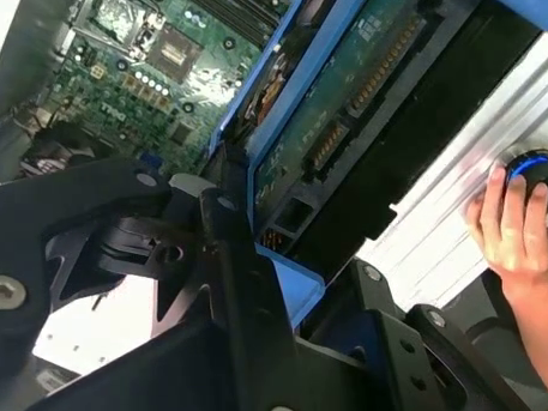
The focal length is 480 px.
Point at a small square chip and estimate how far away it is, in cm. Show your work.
Position in the image: (174, 54)
Opposite edges: (155, 42), (192, 66)
Span in pixels = sqrt((192 - 155)^2 + (66 - 42)^2) = 44 px
Physical span ≈ 4.0 cm
Distance = focal length * physical span / span in pixels = 480 * 4.0 / 44 = 43.6 cm
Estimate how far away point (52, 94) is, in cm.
47.2
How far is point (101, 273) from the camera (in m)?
0.104
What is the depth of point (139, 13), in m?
0.425
